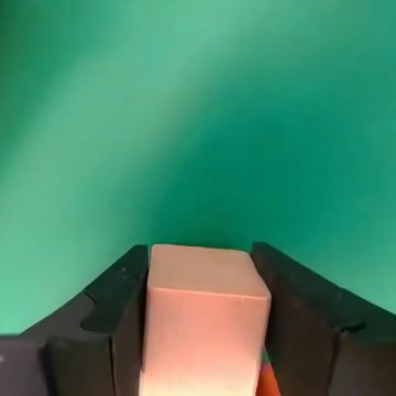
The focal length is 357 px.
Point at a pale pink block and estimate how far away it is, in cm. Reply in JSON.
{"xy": [201, 319], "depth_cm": 7.9}
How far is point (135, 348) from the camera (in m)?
0.080
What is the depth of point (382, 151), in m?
0.111
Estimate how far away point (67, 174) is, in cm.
11.8
